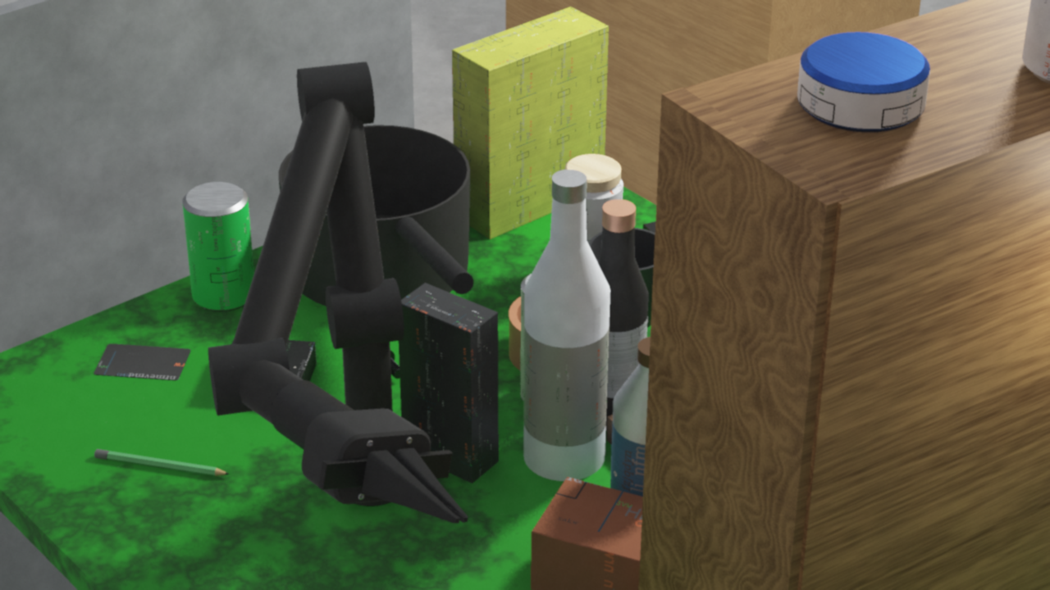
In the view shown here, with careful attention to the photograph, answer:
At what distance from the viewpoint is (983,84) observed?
138.1cm

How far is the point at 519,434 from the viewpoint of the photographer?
6.323ft

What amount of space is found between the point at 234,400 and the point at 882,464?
0.509 m

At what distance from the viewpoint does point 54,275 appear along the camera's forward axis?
236.0 cm

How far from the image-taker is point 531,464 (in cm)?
187.9

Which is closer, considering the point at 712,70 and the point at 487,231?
the point at 487,231

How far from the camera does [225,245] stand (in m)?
2.053

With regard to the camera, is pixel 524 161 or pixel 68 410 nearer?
pixel 68 410

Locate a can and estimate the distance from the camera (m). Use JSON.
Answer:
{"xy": [863, 82], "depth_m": 1.308}

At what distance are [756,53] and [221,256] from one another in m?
1.644

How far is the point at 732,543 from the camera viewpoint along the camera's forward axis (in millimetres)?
1465

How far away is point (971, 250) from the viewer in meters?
1.342

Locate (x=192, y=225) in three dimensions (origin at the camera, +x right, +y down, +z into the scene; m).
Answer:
(-0.336, -0.070, 2.047)

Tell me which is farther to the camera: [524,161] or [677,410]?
[524,161]

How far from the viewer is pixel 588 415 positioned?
1.834 metres

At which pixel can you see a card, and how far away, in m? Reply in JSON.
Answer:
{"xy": [142, 361], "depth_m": 2.023}

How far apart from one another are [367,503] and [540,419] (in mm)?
174

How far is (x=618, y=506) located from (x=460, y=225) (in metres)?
0.474

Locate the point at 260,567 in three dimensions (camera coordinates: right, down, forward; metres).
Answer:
(-0.231, 0.238, 1.767)
